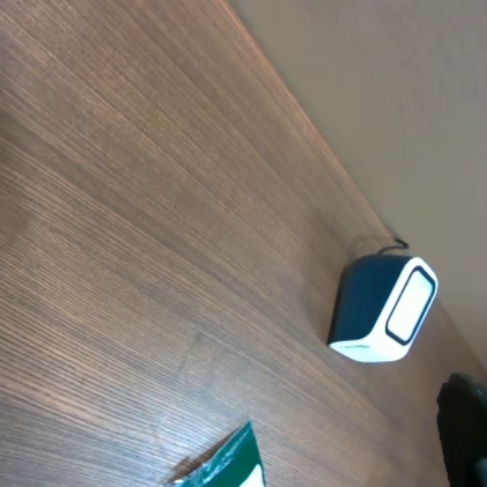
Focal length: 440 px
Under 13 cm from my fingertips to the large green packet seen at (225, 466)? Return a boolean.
False

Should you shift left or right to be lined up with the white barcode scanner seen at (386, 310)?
Right.

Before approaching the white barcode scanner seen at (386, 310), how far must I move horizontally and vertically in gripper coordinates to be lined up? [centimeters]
Right 17.9 cm, then down 19.1 cm.

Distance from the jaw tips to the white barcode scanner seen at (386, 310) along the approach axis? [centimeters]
Approximately 31.1 cm.

